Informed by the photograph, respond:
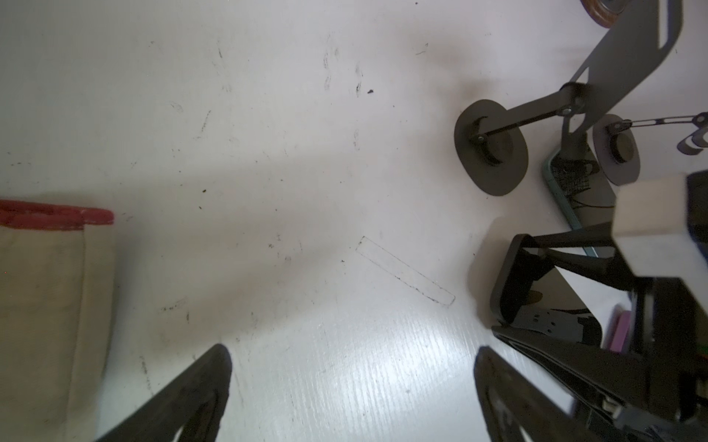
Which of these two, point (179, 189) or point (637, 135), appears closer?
point (179, 189)

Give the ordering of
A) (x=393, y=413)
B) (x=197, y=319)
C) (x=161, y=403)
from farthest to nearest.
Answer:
(x=393, y=413) → (x=197, y=319) → (x=161, y=403)

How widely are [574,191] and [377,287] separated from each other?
0.760 ft

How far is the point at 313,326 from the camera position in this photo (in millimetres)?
161

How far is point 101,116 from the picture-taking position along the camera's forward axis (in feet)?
0.458

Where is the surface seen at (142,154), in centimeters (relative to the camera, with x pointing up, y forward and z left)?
(3.5, 14.4, 12.2)

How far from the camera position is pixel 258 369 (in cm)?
14.8

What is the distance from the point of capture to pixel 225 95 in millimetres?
163

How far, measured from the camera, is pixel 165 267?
0.140 m

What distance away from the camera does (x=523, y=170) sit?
242 millimetres

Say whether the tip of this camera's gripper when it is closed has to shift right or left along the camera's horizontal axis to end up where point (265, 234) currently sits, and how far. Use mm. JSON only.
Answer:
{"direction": "left", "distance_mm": 56}

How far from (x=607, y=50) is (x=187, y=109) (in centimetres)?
27.6

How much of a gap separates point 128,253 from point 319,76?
0.533 feet

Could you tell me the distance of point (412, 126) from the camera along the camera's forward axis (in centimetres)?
20.8

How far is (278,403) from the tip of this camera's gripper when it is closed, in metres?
0.087

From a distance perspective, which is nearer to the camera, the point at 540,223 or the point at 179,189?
the point at 179,189

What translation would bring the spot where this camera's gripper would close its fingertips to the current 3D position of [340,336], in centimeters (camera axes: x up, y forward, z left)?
(-2.3, 7.0, 0.9)

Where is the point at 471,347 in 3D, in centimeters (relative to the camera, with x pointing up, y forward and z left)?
(-9.6, 19.6, -9.4)

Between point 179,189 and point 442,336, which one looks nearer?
point 179,189

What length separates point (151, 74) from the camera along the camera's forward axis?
151mm

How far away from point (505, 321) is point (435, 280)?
0.062 meters

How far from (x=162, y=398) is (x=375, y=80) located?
215 millimetres

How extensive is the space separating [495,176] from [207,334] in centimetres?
25.3

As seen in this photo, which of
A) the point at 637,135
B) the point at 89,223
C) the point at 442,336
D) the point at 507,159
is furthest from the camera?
the point at 637,135

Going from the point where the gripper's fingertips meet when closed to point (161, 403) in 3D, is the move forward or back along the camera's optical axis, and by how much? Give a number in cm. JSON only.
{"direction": "back", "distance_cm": 3.0}

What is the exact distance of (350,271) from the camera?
17.3 centimetres

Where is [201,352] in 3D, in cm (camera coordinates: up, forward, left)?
(-7.1, 14.0, 8.5)
